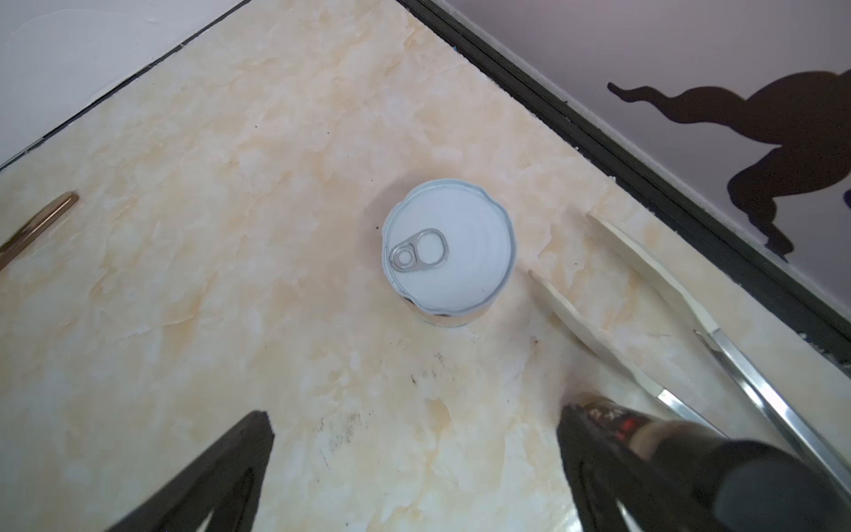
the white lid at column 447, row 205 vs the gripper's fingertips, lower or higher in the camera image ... higher
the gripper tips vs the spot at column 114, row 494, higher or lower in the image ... higher
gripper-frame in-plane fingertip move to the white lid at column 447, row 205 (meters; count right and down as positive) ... 0.022, -0.032
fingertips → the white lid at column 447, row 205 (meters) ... 0.111
